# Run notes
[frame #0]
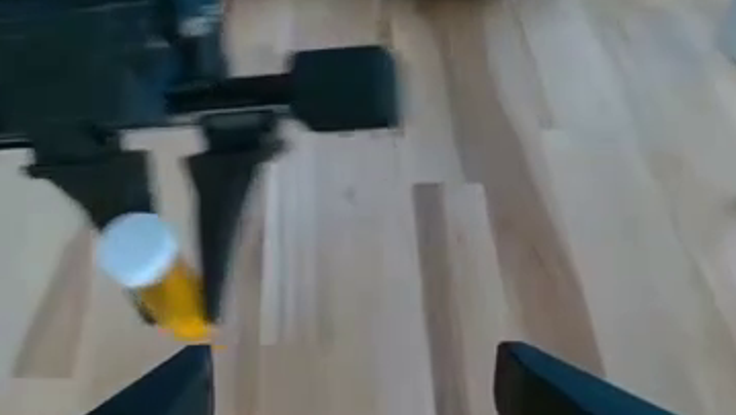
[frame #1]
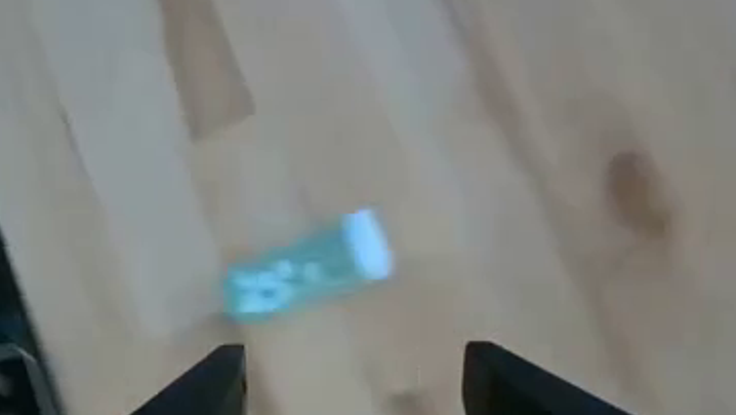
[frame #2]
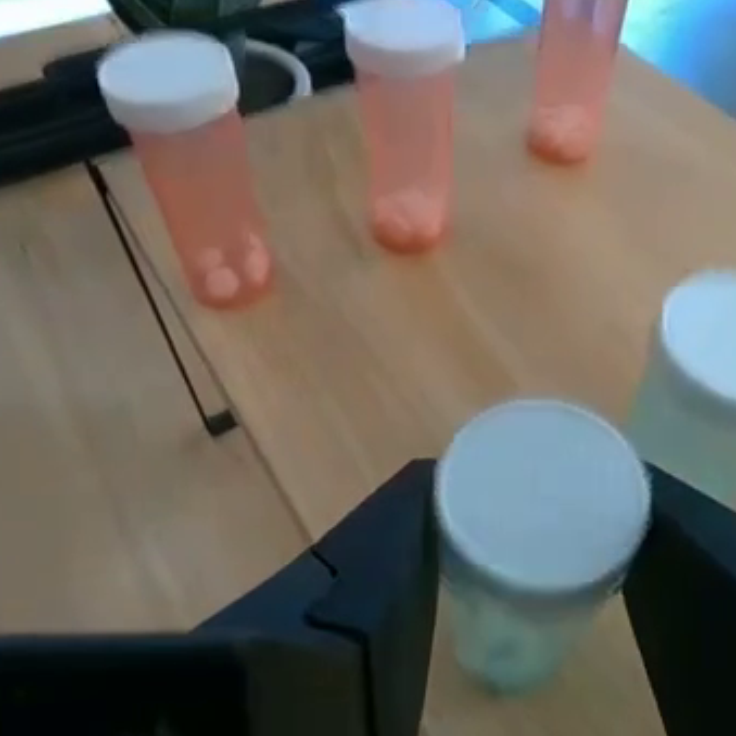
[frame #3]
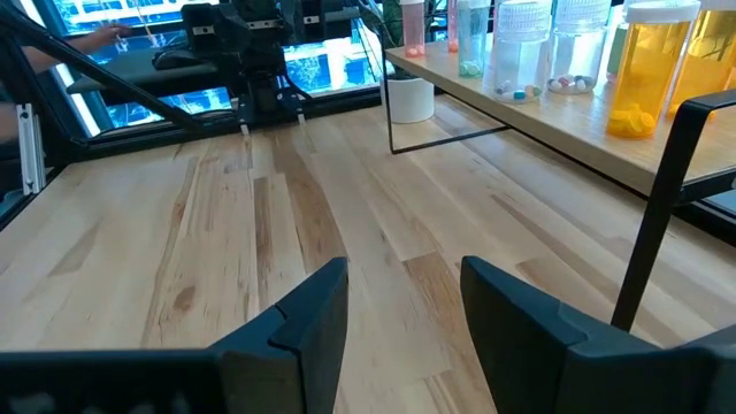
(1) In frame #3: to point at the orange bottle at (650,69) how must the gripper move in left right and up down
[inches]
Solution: 4.7 inches right, then 2.2 inches up
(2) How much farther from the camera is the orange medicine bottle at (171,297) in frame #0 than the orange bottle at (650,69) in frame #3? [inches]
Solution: 3.2 inches
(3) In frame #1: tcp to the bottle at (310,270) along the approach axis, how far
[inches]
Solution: around 5.4 inches
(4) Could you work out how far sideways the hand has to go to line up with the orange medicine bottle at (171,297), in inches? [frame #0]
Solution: 2.4 inches left
